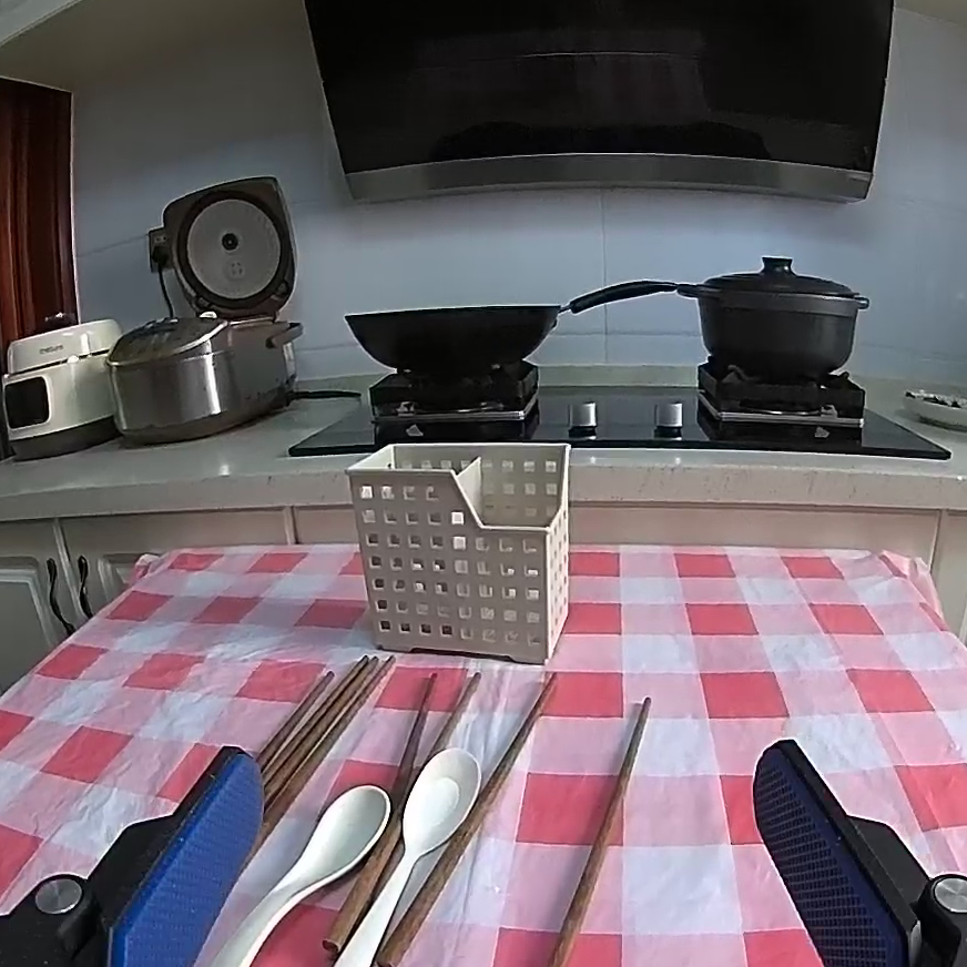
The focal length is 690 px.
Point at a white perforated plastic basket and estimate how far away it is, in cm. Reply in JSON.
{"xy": [461, 558], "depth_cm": 48.7}
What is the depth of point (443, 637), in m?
0.519
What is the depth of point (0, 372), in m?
1.175
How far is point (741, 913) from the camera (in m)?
0.284
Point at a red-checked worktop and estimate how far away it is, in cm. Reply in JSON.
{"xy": [782, 722], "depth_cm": 41.9}
